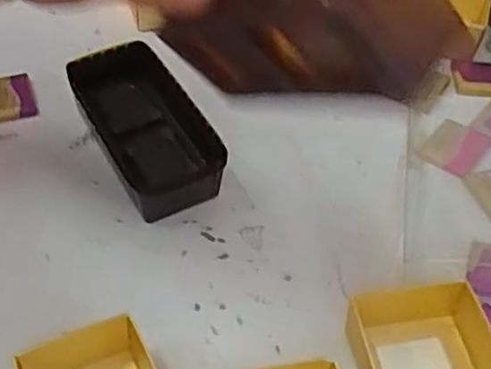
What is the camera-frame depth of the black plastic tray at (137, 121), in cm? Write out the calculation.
Edges: (104, 49), (197, 205)
True span across the line of sight ≈ 10.9 cm
Apparent span = √((197 − 104)² + (205 − 49)²) = 182 px
Focal length ≈ 670 px
Depth = focal length × true span / apparent span = 670 × 10.9 / 182 = 40.1 cm
